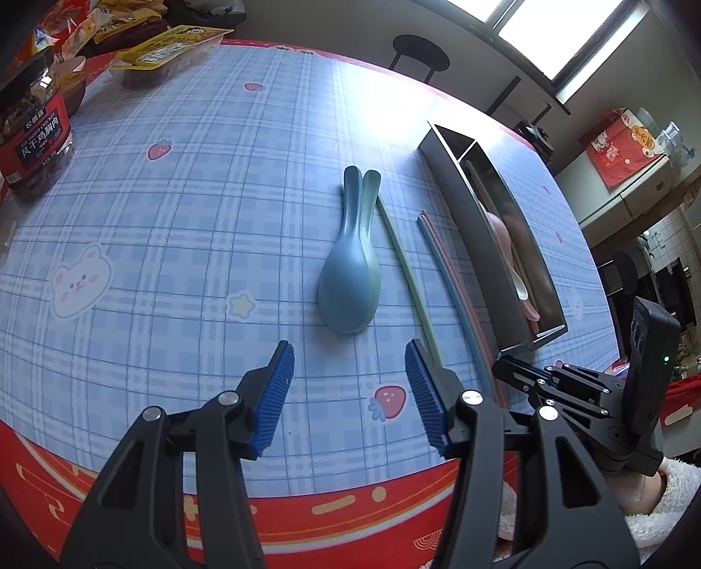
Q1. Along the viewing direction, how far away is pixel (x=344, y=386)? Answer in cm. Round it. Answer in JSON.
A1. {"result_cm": 17}

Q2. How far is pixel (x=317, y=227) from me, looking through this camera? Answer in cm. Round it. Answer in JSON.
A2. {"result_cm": 21}

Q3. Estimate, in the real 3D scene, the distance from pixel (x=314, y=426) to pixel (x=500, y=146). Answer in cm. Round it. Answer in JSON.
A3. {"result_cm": 60}

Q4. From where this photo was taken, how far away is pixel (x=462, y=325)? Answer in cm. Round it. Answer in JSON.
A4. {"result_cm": 22}

